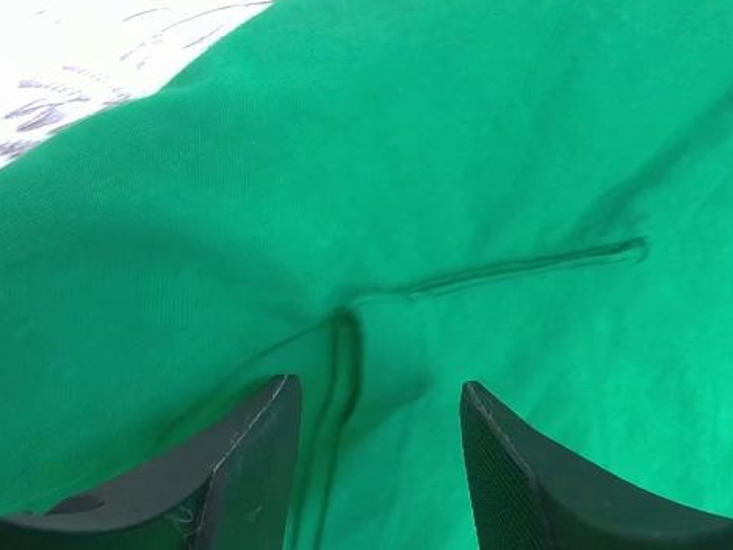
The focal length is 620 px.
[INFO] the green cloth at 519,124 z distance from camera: 167 millimeters
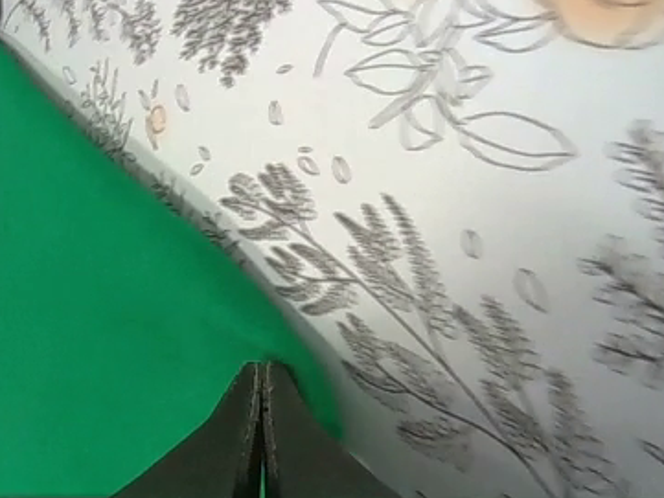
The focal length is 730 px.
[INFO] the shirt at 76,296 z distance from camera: 209 millimeters
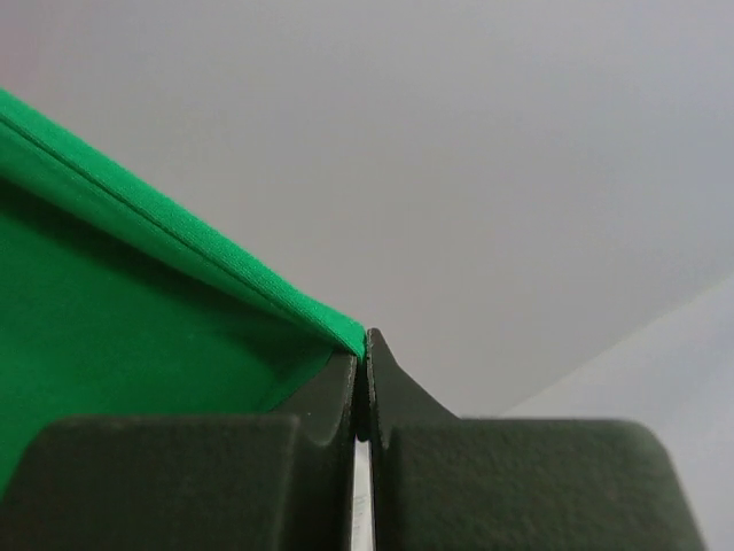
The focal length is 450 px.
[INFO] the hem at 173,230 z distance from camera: 106 millimeters
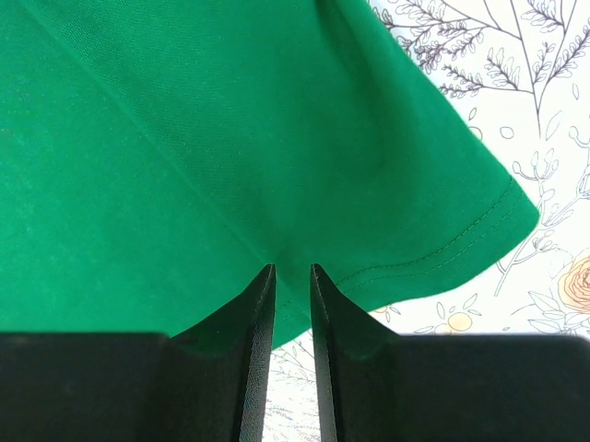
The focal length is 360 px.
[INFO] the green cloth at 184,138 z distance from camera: 151 millimeters
